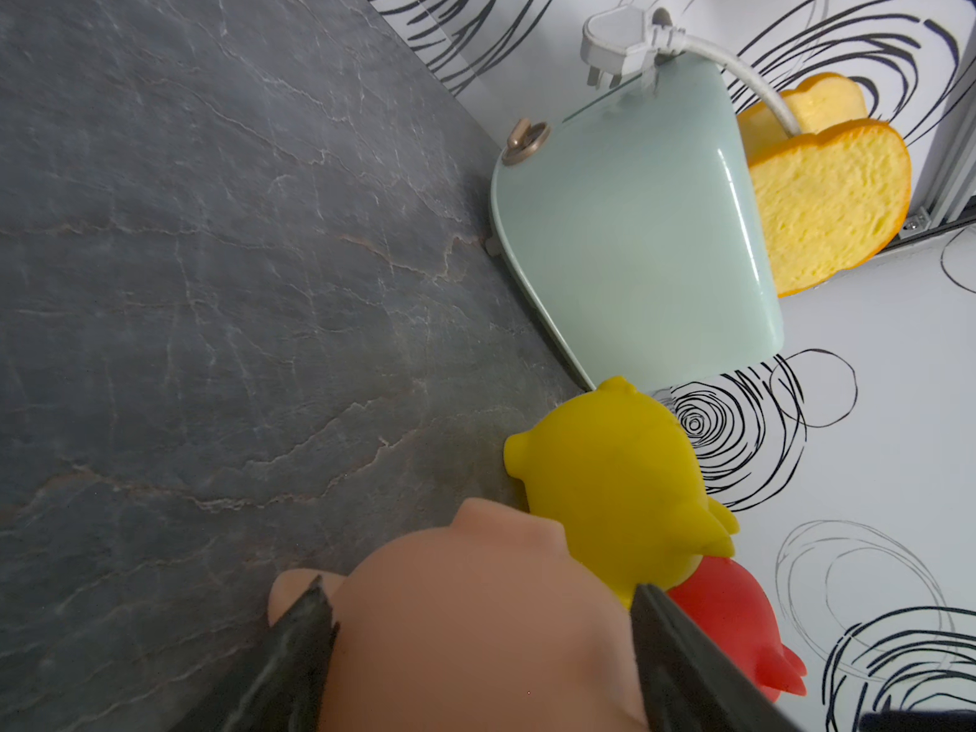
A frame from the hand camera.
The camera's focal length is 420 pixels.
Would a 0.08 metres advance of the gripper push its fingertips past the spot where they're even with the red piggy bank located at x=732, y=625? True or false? false
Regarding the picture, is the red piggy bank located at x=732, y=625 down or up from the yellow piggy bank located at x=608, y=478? down
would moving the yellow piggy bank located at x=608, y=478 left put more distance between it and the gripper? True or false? false
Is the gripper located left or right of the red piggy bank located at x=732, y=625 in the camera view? left
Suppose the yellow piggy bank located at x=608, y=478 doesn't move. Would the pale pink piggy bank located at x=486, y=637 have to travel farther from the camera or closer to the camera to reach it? farther
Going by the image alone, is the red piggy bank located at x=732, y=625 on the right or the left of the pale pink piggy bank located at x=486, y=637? right
